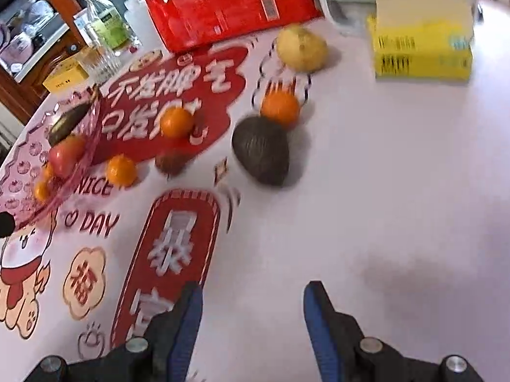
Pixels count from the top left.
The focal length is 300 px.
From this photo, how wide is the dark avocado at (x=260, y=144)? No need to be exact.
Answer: about 5 cm
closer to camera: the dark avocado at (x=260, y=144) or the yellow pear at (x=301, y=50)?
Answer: the dark avocado
